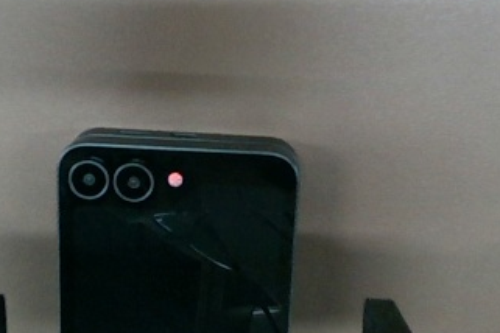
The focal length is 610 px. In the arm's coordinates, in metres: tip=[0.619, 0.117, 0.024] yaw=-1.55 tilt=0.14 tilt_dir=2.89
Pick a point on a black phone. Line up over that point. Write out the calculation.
Black phone: at (176, 217)
Where the gripper would land: (191, 279)
Error right in the image ≈ -0.004 m
Error up in the image ≈ 0.020 m
Image right, in the arm's axes = (cos(yaw), sin(yaw)) = (cos(-1.55), sin(-1.55)) = (0.021, -1.000)
Image up, in the arm's axes = (-sin(yaw), cos(yaw)) = (1.000, 0.021)
Move = error right · image right + error up · image up = -0.004 · (0.021, -1.000) + 0.020 · (1.000, 0.021) = (0.020, 0.004) m
New position = tip + move = (0.619, 0.117) + (0.020, 0.004) = (0.639, 0.121) m
Length of the move = √(0.020² + 0.004²) = 0.02040 m
Lined up to begin with (within 0.02 m)? 0.02040 ≥ 0.02, so no
